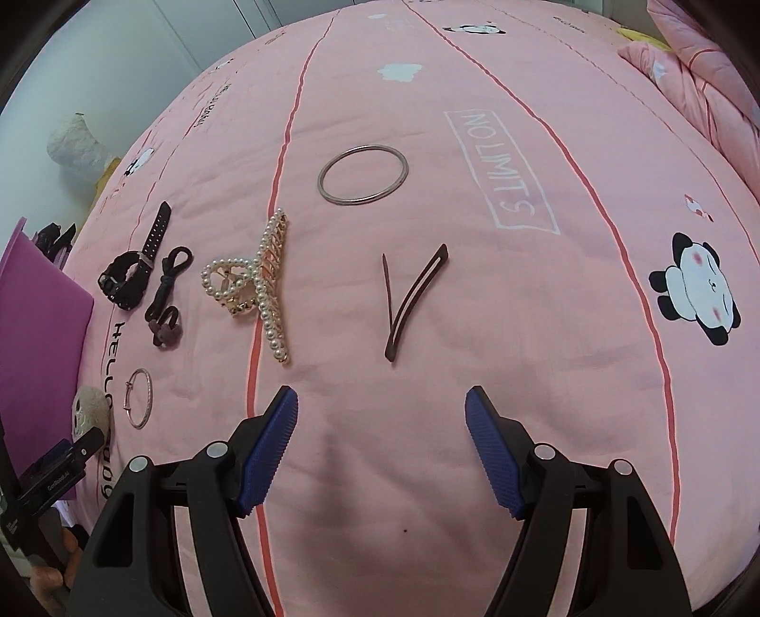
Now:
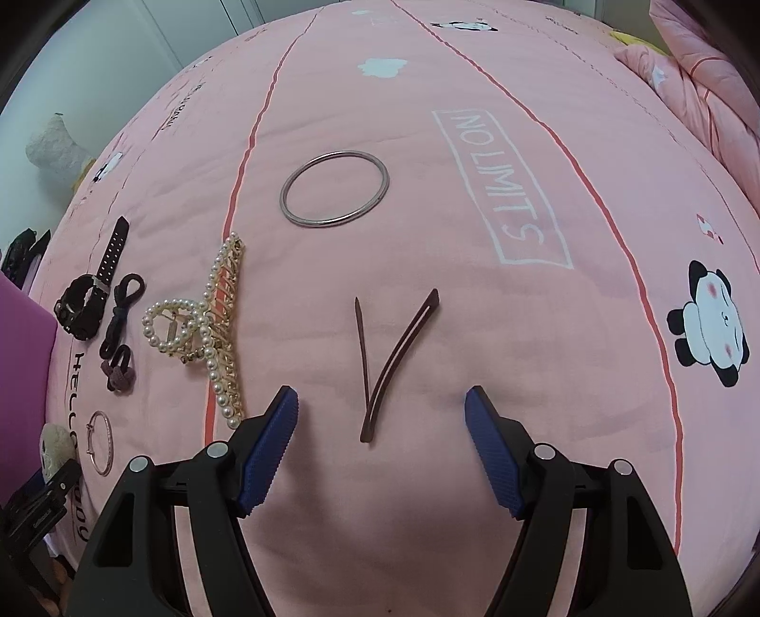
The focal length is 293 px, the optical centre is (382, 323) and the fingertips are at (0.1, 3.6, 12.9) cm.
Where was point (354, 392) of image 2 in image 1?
[380, 324]
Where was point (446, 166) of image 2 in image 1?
[455, 156]
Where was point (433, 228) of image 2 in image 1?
[443, 203]
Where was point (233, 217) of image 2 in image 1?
[276, 198]
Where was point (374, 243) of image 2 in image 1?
[397, 215]
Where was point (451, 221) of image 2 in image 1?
[458, 198]
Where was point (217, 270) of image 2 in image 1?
[268, 236]
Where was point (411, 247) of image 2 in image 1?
[425, 217]
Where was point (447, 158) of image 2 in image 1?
[455, 150]
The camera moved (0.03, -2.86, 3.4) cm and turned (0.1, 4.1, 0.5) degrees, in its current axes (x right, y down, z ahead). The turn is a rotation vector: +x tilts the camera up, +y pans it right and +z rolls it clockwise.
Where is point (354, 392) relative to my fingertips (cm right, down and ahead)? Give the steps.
Match in image 1: (380, 324)
Lens distortion: small
With the camera's turn undone = (380, 324) rotated by (-0.1, -4.1, -0.5) degrees = (359, 325)
Shift in y = 325 − 392 = -67 px
Pixels from centre = 325 − 323 = 2 px
Depth = (focal length × move down − pixels from centre × move ahead) ÷ shift = (293 × (-2.86) − 2 × 3.4) ÷ (-67) = (-837.98 − 6.8) ÷ (-67) = -844.78 ÷ (-67) = 12.6 cm
Right of the camera = (x − centre x) × depth ÷ focal length = (354 − 382) × 12.6 ÷ 293 = -1.2 cm
Down from the camera = (y − centre y) × depth ÷ focal length = (392 − 323) × 12.6 ÷ 293 = 3.0 cm
Offset = (right, down, depth) − fingertips = (-1.2, 3.0, 12.6) − (0.1, 3.6, 12.9) = (-1.3, -0.6, -0.3) cm
Between the fingers? yes
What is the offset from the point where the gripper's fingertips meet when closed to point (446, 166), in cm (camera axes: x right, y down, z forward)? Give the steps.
Match in image 1: (455, 156)
Lens distortion: too large to triangulate
Depth by eye ≈ 16.3 cm
Right of the camera ≈ 4.1 cm
Down from the camera ≈ -10.0 cm
Offset = (right, down, depth) − fingertips = (4.1, -10.0, 16.3) − (0.1, 3.6, 12.9) = (4.0, -13.6, 3.4) cm
Between the fingers? no
